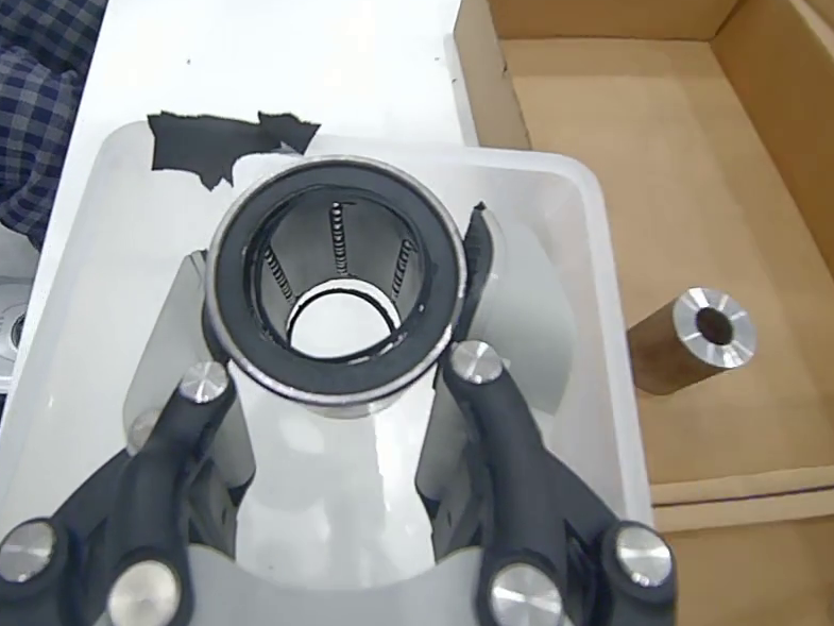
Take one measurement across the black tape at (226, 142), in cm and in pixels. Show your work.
Real size ≈ 6.4 cm
Edges: (153, 150), (305, 150)
Size in pixels = 305 - 153 = 152 px
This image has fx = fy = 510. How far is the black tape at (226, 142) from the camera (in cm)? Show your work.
Depth = focal length × real size / size in pixels = 510 × 6.4 / 152 = 21.5 cm
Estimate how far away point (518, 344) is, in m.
0.098
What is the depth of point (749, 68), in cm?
34.4
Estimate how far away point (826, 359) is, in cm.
26.4
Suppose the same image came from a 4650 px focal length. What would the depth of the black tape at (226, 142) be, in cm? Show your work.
Depth = focal length × real size / size in pixels = 4650 × 6.4 / 152 = 195.8 cm
